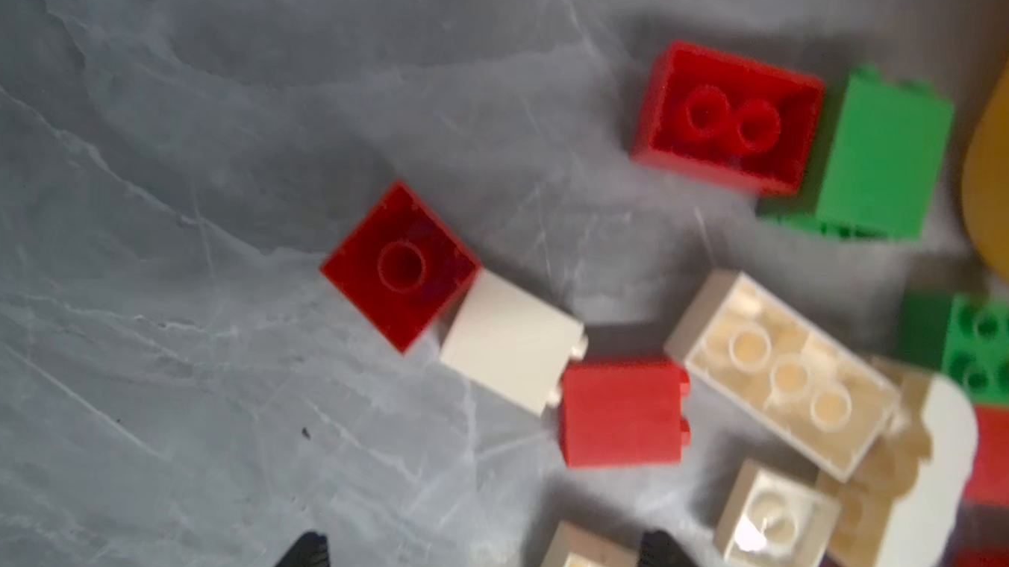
Prompt: How much is the width of the cream oblong brick at (x=748, y=344)?
Response: About 3.3 centimetres, judging by the image.

Prompt: Does the glossy red plastic brick at (x=399, y=266) surpass 8 centimetres in width?
Response: Nope

Prompt: How far is the glossy red plastic brick at (x=399, y=266) to the cream oblong brick at (x=748, y=344)?
Response: Around 11.1 centimetres.

